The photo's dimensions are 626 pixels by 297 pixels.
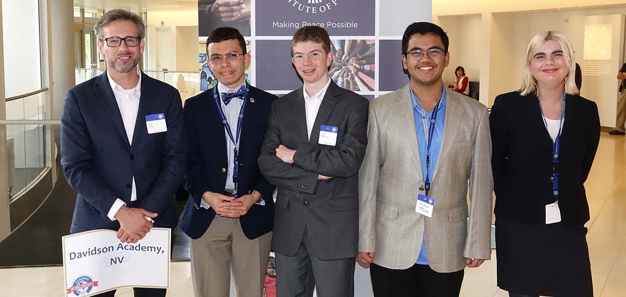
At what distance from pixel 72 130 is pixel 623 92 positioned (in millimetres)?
15132

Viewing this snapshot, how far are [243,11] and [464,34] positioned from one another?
15.9 meters

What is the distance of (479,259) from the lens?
9.14 ft

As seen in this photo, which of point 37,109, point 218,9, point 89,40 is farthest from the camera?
point 89,40

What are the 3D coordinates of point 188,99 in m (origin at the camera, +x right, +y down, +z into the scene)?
(-0.67, -0.27, 3.18)

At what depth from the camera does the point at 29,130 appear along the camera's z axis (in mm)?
7777

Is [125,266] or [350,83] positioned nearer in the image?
[125,266]

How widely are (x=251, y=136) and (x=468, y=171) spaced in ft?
3.63

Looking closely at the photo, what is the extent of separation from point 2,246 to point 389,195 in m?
6.25

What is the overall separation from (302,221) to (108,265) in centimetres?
94

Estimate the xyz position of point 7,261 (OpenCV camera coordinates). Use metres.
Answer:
(-3.48, 1.29, 6.67)

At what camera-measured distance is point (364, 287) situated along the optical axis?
13.5 ft

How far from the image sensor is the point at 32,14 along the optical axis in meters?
12.7

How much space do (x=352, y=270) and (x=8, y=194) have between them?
554cm

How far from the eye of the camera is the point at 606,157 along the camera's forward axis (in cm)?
1166

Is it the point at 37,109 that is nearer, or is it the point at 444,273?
the point at 444,273

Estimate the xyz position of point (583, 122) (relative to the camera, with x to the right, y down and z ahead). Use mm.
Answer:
(1330, -129, 2881)

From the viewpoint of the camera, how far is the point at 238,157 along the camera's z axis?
3027 millimetres

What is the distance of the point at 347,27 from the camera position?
152 inches

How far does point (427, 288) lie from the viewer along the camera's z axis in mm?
2811

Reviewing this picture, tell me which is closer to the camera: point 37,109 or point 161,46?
point 37,109

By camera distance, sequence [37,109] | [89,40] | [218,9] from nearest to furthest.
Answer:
[218,9] → [37,109] → [89,40]

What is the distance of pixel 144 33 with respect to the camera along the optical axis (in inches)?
112
